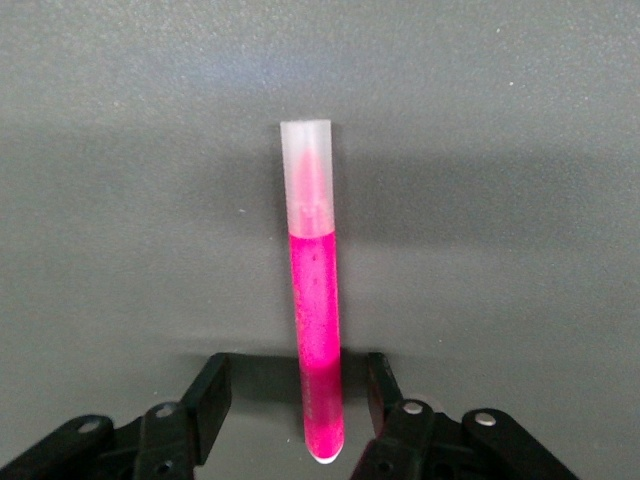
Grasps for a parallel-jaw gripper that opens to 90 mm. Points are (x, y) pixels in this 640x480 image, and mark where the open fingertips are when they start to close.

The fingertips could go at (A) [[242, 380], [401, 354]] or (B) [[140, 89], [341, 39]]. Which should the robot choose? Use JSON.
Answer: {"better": "A", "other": "misses"}

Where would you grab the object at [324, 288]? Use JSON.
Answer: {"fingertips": [[268, 312], [369, 309]]}

